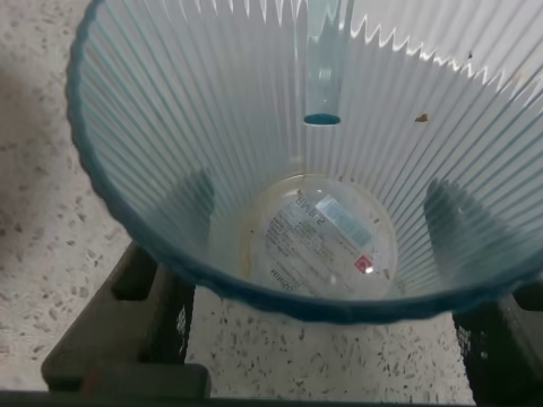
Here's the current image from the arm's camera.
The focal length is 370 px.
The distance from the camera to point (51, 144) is 17.2 centimetres.
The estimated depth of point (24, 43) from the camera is 18.9 centimetres.
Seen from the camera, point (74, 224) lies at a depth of 16.1 centimetres.
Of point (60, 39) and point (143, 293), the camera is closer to point (143, 293).
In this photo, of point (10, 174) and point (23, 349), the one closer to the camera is point (23, 349).
